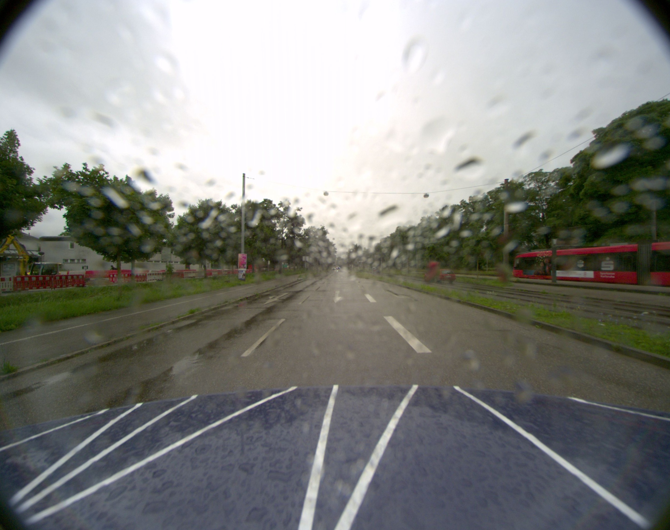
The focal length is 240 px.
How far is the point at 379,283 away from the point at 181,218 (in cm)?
2483

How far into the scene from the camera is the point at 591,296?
1290 centimetres

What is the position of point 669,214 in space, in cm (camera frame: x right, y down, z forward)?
(3462, -553, 2447)

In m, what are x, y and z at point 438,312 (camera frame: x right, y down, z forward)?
(3.54, 1.54, 8.12)

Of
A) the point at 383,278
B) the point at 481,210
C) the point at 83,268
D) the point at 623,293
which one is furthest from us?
the point at 481,210

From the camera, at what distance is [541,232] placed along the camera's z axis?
36915 millimetres

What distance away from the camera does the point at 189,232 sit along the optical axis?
1072 inches

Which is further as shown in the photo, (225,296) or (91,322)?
(225,296)

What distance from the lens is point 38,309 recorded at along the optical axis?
691 centimetres

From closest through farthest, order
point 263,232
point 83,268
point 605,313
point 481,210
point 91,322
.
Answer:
point 91,322 → point 605,313 → point 263,232 → point 83,268 → point 481,210

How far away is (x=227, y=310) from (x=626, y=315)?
14.6 m

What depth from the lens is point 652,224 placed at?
24.2m

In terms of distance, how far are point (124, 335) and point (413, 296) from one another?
11.5 m

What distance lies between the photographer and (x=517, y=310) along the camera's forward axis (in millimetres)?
7800

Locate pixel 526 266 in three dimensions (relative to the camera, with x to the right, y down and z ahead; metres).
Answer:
(22.49, -0.18, 27.84)

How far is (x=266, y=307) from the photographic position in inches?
411

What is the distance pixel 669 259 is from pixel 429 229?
183 ft

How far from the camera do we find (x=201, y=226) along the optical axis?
1071 inches

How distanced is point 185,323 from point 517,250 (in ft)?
152

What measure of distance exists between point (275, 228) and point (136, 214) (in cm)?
2711

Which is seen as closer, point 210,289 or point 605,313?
point 605,313

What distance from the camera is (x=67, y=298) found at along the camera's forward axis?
44.0 ft

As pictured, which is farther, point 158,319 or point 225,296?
point 225,296
